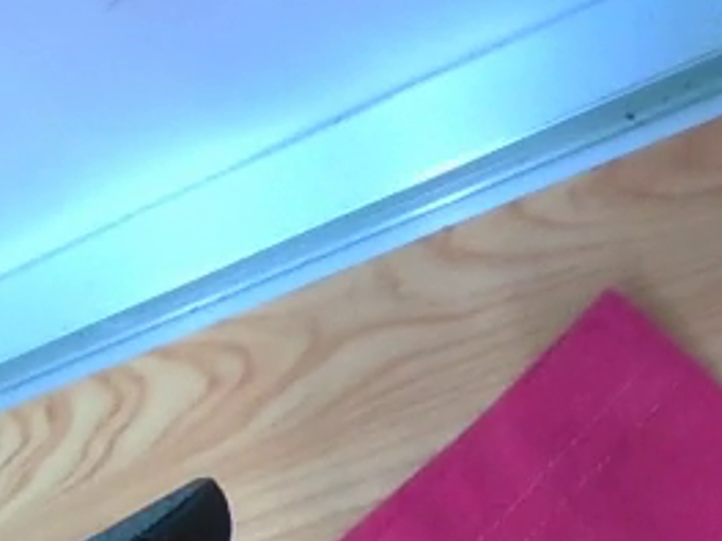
Measured in 3D, the distance from pixel x=413, y=146 to pixel x=61, y=438 is 11 cm.
The range from the camera to pixel x=53, y=418 is 26 cm.
Seen from the camera, pixel x=61, y=438 lies at a depth of 26 cm.
Looking through the camera, pixel x=503, y=498 is about 21 cm away.
